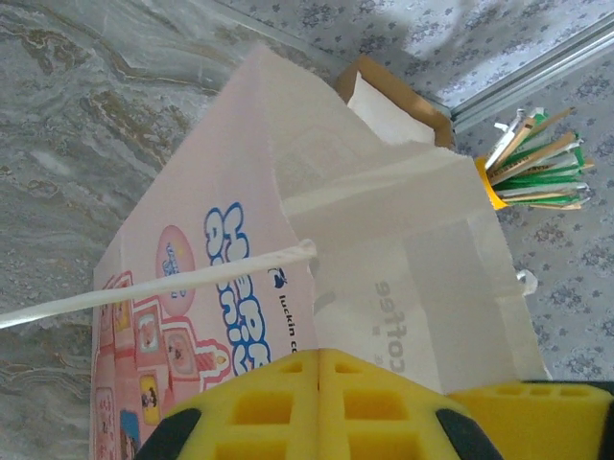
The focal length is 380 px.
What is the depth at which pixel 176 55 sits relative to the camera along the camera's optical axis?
17.42 inches

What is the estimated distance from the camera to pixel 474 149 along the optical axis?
0.816 meters

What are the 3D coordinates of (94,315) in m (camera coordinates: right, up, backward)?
(-0.181, -0.071, -0.312)

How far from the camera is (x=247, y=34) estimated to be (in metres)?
0.518

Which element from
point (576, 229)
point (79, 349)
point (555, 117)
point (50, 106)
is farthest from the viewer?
point (576, 229)

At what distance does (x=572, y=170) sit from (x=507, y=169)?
83 millimetres

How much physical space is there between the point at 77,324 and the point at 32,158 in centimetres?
15.2

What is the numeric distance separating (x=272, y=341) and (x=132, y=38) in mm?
434

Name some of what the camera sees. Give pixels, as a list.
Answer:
- thin white handle strip [164,286]

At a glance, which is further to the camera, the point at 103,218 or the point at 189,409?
the point at 103,218

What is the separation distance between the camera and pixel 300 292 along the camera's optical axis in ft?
0.339

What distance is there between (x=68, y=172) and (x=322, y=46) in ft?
1.472

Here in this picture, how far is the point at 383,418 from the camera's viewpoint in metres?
0.071

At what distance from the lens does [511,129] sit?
1.783 ft

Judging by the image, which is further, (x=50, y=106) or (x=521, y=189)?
(x=521, y=189)

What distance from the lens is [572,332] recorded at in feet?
2.106

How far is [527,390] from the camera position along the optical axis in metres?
0.159

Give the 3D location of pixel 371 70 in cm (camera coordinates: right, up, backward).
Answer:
(9.4, 25.0, -58.5)
